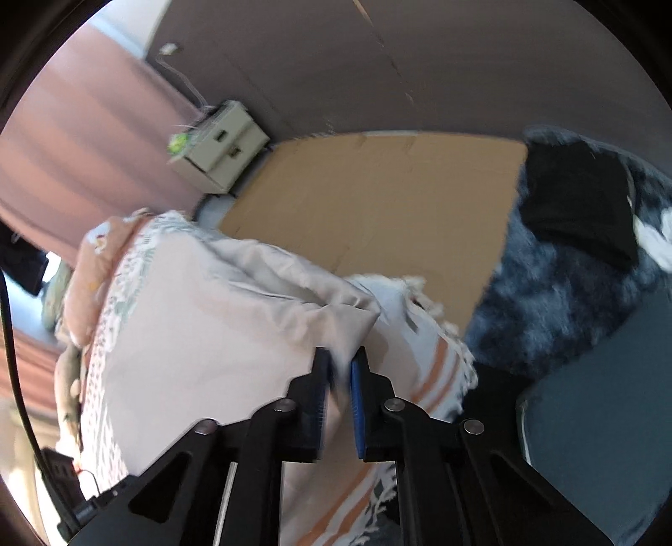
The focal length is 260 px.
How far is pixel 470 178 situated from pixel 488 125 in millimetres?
221

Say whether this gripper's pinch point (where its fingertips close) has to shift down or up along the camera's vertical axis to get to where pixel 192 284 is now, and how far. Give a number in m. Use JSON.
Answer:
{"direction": "up", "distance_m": 0.042}

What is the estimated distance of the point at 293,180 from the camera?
1048 millimetres

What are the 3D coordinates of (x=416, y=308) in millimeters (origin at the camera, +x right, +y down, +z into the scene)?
(59, 15, 201)

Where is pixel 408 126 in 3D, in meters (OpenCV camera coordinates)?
(0.247, -0.604, 0.796)

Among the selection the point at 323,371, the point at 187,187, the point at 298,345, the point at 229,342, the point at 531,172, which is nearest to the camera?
the point at 323,371

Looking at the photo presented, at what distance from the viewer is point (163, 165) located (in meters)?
1.16

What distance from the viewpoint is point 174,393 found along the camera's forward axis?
0.527 feet

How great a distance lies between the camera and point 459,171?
2.136 feet

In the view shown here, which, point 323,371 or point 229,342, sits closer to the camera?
point 323,371

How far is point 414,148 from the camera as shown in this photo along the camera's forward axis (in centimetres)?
77.4

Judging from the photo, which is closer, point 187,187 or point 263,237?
point 263,237

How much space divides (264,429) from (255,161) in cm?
153.6

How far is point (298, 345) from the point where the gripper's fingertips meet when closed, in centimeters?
2.4

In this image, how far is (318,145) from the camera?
1.08 metres

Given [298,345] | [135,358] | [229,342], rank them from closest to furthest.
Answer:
1. [298,345]
2. [229,342]
3. [135,358]

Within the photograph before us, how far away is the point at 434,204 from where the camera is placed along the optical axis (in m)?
0.66

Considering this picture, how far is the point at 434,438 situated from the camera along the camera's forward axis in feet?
0.19

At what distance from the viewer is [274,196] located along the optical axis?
107.4cm

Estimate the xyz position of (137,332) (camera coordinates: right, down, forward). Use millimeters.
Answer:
(-231, 49, 224)

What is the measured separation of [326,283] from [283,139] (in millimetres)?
1417

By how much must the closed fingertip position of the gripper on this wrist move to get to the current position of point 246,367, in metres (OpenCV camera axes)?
(-0.057, 0.009, 0.011)

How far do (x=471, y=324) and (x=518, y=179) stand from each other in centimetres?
43.5

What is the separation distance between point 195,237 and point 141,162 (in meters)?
1.48

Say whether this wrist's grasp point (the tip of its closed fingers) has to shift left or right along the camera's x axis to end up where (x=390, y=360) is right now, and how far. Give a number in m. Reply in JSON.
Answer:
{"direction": "right", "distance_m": 0.030}

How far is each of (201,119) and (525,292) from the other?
1609mm

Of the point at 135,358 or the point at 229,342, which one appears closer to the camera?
the point at 229,342
